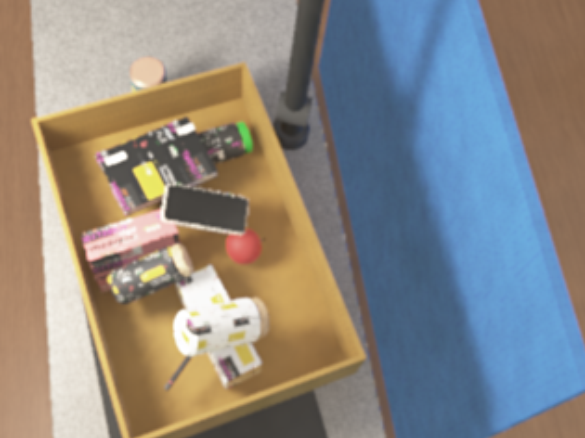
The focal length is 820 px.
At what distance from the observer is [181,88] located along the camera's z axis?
5.026 feet

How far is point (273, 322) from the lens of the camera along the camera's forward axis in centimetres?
147.5

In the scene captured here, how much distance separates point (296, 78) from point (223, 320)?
0.437 m

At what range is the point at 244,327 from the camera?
4.335ft

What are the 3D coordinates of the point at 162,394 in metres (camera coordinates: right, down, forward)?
(-0.221, 0.299, 1.414)

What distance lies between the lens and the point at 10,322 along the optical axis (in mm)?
2390

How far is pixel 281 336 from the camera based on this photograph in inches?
57.71

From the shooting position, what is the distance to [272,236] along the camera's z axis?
1.537 meters

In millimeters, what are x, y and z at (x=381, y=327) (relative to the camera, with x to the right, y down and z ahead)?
(254, 310, 2337)

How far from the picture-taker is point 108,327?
145.1 cm

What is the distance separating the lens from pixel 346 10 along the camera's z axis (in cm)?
226.0

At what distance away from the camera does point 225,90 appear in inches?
62.80

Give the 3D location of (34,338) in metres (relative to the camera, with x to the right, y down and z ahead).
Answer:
(-0.736, 0.341, 2.377)

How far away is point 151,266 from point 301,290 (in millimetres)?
285

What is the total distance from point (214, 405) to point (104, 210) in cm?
41.5
